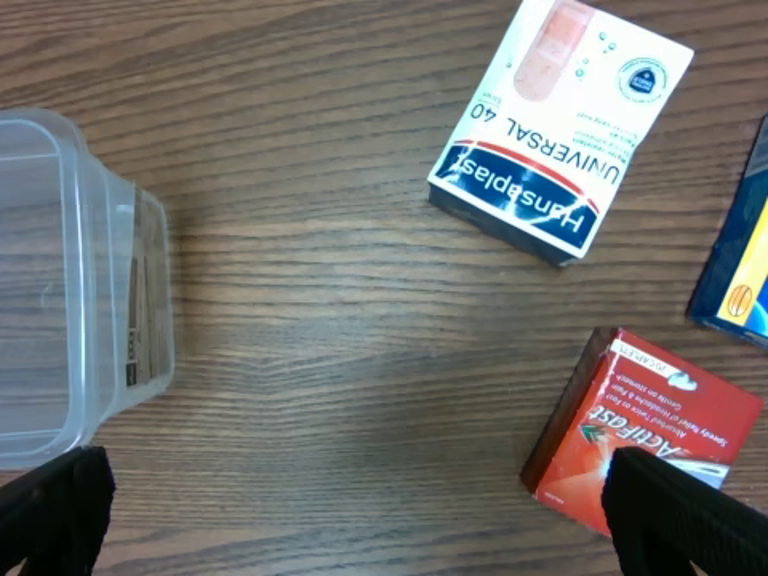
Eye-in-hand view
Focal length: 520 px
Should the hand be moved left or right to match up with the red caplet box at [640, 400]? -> right
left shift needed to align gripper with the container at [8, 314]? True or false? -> True
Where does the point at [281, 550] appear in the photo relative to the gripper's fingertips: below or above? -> Below
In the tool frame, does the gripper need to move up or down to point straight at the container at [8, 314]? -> down
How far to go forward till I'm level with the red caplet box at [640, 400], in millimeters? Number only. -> 116
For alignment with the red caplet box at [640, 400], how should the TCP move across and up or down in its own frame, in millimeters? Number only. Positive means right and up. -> [128, -70]
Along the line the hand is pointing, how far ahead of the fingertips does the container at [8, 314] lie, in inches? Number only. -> 7.4
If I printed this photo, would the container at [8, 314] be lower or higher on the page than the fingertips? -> Higher
